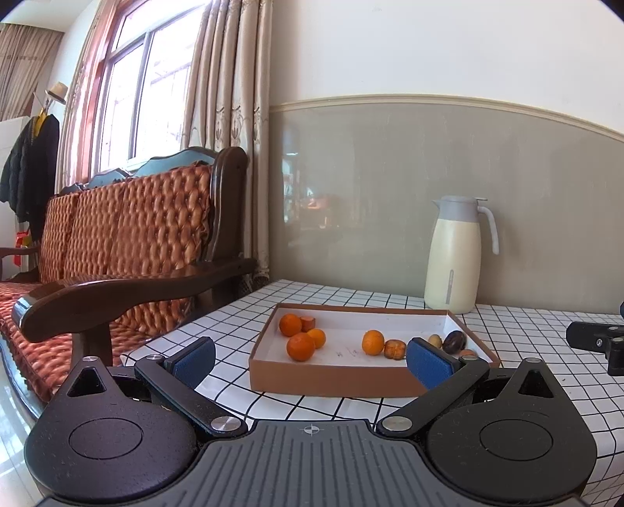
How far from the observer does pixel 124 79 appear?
53.92 inches

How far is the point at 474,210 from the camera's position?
593 millimetres

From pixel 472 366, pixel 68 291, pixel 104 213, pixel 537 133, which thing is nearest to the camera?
pixel 472 366

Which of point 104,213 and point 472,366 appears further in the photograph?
point 104,213

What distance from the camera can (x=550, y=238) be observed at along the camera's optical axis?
61.8cm

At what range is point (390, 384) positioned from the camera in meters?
0.332

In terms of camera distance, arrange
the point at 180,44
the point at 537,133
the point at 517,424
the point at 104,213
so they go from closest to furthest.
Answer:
the point at 517,424
the point at 537,133
the point at 104,213
the point at 180,44

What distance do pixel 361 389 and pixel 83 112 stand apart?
7.428ft

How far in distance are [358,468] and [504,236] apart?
827 millimetres

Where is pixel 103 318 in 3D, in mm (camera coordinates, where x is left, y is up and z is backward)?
(356, -83, -404)

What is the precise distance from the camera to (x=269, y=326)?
47.0 cm

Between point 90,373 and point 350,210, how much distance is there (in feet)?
2.664

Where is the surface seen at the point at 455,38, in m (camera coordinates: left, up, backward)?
(-0.449, 0.723, -0.610)

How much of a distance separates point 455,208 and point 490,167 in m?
0.222

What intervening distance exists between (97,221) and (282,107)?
2.968ft

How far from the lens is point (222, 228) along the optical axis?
80.2cm

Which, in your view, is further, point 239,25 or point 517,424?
point 239,25

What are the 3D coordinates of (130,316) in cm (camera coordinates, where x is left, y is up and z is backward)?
(62.4, -16.3, -86.0)

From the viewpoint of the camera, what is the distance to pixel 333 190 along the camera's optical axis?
0.842 meters

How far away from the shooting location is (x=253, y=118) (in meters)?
0.835

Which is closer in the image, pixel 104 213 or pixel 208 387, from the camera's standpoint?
pixel 208 387

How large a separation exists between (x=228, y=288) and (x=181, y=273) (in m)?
0.190

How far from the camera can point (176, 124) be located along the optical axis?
1.167m
